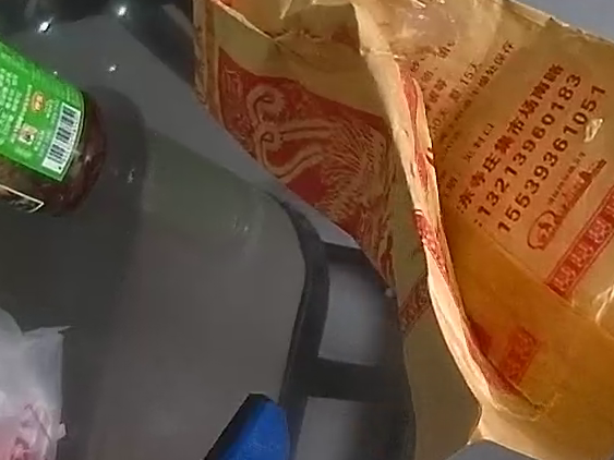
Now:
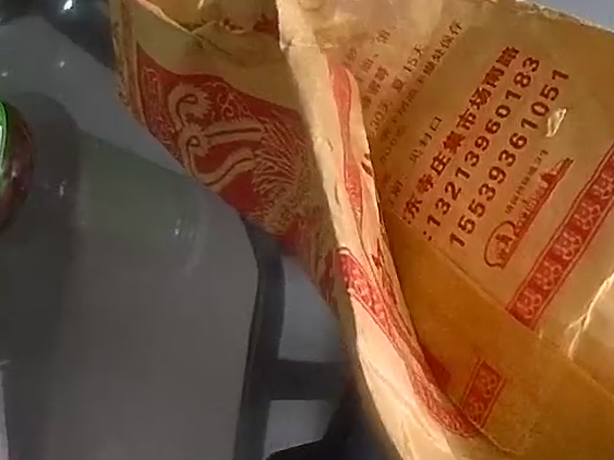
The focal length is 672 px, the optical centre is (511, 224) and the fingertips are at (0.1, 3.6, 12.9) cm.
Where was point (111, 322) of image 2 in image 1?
[166, 302]
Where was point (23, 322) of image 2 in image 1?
[81, 295]
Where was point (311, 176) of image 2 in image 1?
[376, 168]
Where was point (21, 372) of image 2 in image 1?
[78, 339]
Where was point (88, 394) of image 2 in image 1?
[139, 367]
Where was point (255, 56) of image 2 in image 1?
[329, 63]
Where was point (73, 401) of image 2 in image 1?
[125, 371]
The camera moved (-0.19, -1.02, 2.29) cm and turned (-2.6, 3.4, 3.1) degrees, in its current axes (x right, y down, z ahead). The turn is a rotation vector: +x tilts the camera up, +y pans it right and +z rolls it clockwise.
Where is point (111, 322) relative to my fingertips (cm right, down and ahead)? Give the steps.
Match in image 1: (166, 302)
Lens distortion: too large to triangulate
Estimated depth ≈ 29.0 cm
Right of the camera ≈ -20.0 cm
Down from the camera ≈ 4.9 cm
Offset = (right, down, depth) − fingertips = (-20.0, 4.9, 29.0) − (0.1, 3.6, 12.9) = (-20.1, 1.3, 16.1) cm
Between the fingers? no
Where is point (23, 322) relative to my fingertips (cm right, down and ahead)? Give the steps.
Match in image 1: (81, 295)
Lens distortion: too large to triangulate
Estimated depth ≈ 23.8 cm
Right of the camera ≈ -21.7 cm
Down from the camera ≈ 4.3 cm
Offset = (right, down, depth) − fingertips = (-21.7, 4.3, 23.8) − (0.1, 3.6, 12.9) = (-21.8, 0.7, 10.9) cm
Between the fingers? no
